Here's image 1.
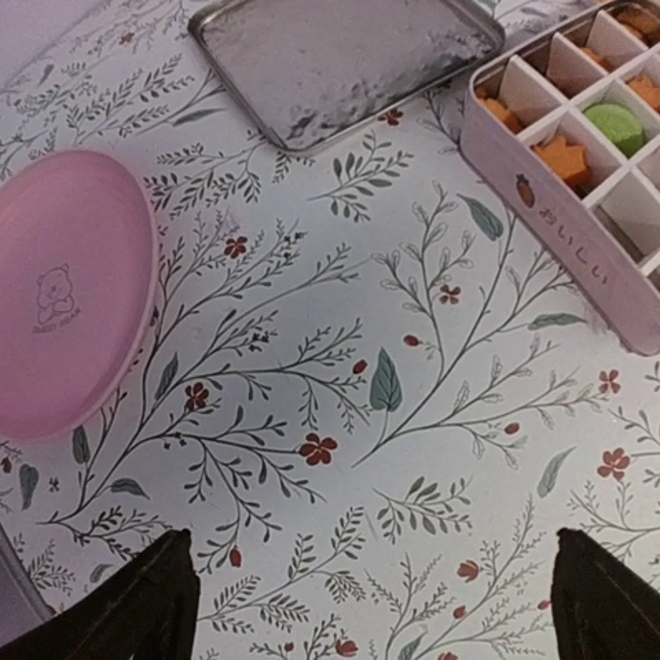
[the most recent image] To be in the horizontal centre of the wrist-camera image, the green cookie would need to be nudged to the left.
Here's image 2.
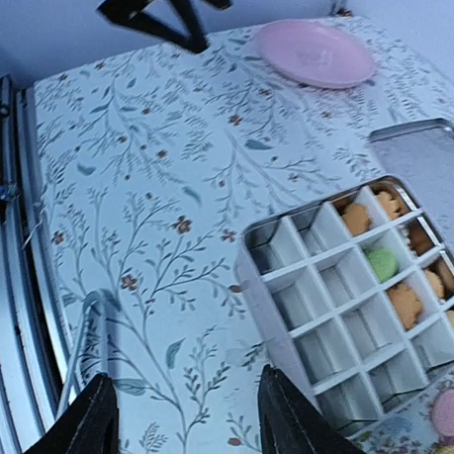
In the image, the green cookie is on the right.
